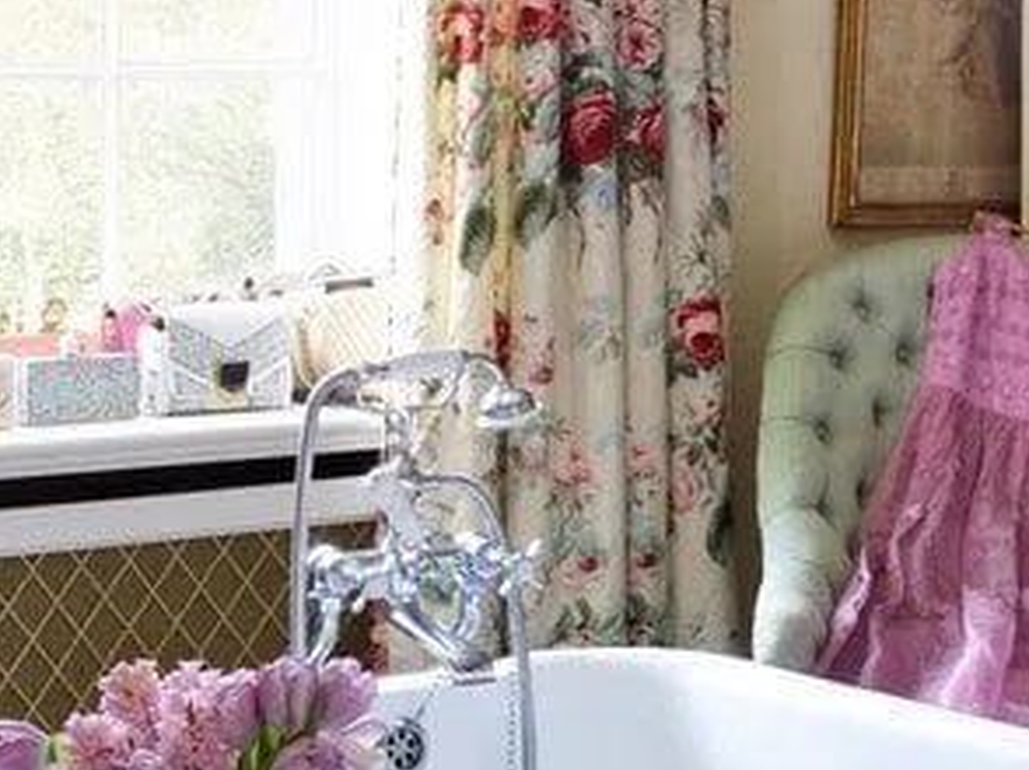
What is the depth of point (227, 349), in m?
4.64
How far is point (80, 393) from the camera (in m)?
4.56
